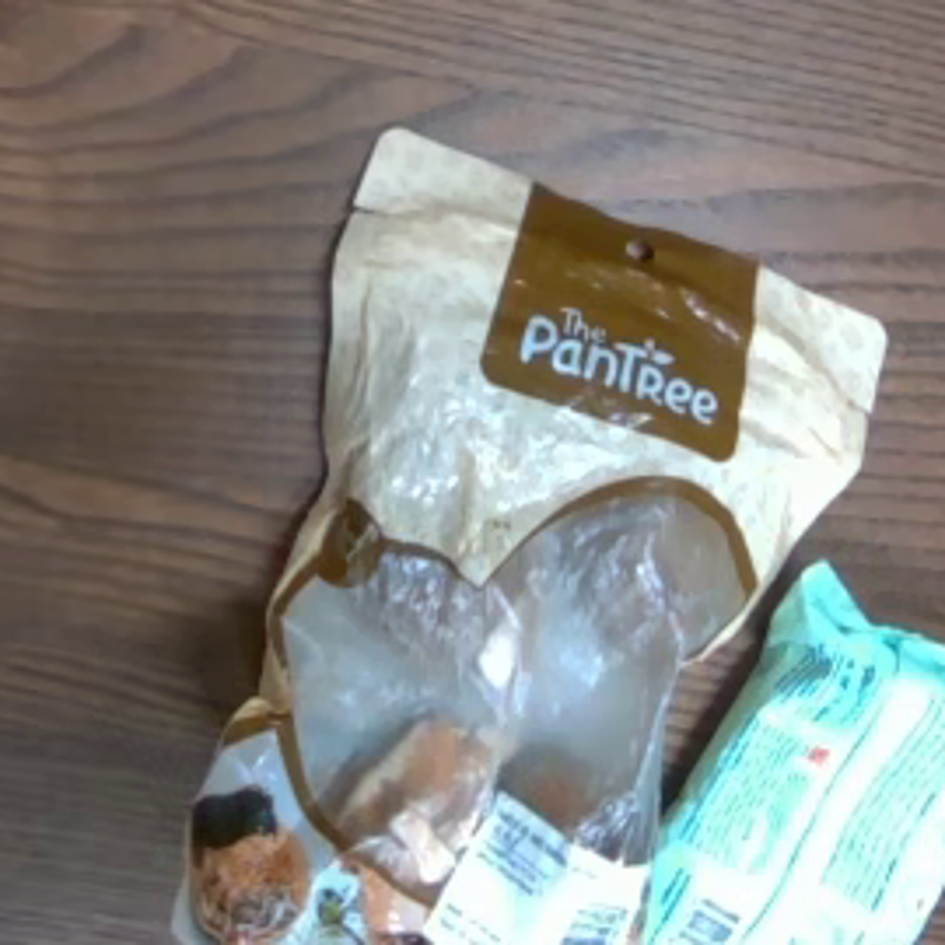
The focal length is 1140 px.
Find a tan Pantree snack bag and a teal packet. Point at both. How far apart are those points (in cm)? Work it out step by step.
Tan Pantree snack bag: pixel (596, 397), depth ~ 28.5 cm
Teal packet: pixel (824, 817), depth ~ 30.3 cm
Offset across the image ~ 12.9 cm
Depth offset = 30.3 - 28.5 = 1.8 cm
Total distance = sqrt(offset across the image**2 + depth offset**2) = sqrt(12.9**2 + 1.8**2) = 13.0 cm
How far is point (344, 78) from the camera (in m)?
0.313
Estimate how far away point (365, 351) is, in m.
0.293
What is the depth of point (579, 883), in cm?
28.2
